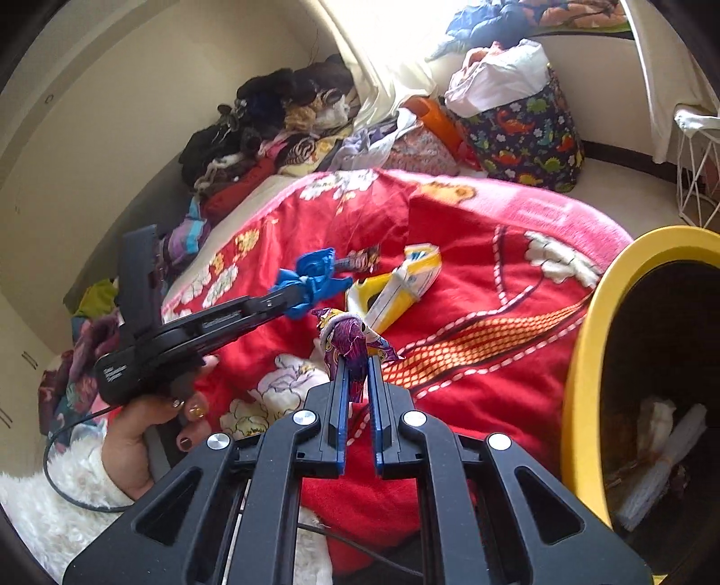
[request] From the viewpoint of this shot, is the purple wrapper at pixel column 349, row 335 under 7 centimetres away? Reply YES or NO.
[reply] NO.
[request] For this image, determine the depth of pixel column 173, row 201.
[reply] 167.2 centimetres.
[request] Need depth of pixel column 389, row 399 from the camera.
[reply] 9.2 centimetres.
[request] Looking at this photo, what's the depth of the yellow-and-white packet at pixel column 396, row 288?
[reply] 23.5 centimetres.
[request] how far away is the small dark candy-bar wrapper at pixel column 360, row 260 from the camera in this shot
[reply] 29.6 centimetres.
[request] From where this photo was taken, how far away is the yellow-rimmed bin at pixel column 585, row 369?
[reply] 10.7 centimetres.
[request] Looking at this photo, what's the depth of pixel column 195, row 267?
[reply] 102.8 centimetres.
